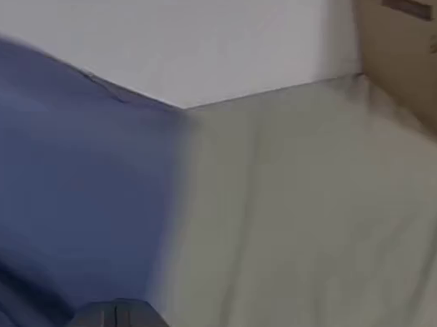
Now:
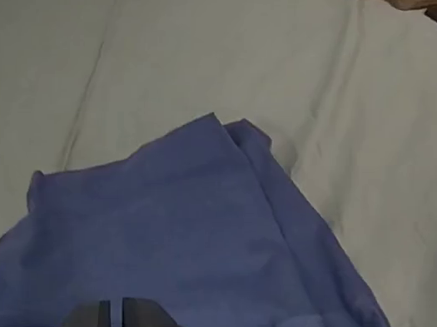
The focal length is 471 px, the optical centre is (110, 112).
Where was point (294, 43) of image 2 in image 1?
[407, 213]
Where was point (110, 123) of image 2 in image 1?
[263, 279]
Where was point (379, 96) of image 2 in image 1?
out of view
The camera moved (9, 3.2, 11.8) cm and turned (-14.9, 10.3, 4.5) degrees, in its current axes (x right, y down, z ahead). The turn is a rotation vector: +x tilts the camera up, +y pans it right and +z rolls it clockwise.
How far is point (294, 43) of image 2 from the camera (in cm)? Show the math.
Match in image 1: (407, 213)
Lens distortion: too large to triangulate
Estimated depth ≈ 49.2 cm
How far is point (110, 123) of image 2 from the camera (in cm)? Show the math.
Match in image 1: (263, 279)
Lens distortion: too large to triangulate
Estimated depth ≈ 45.0 cm
